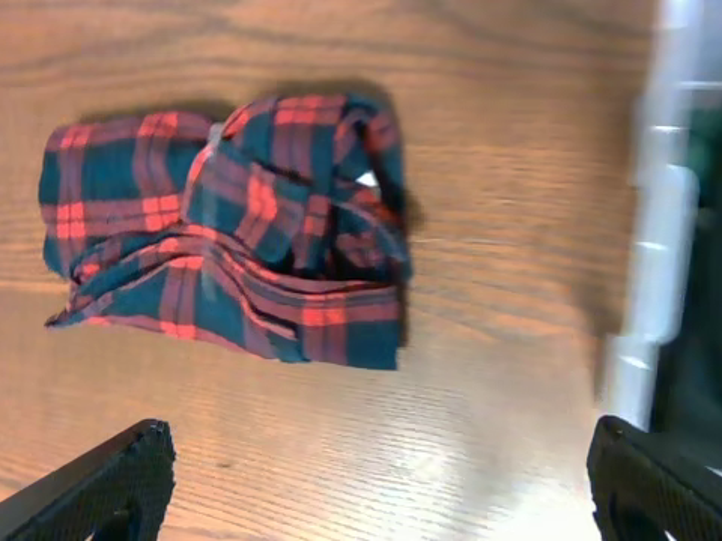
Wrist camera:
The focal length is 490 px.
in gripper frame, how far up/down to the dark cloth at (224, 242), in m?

down 0.066 m

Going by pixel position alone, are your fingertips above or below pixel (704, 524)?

above

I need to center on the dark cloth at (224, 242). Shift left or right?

left

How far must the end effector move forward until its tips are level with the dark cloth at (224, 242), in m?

0.258 m

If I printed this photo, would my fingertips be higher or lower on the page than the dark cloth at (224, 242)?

lower

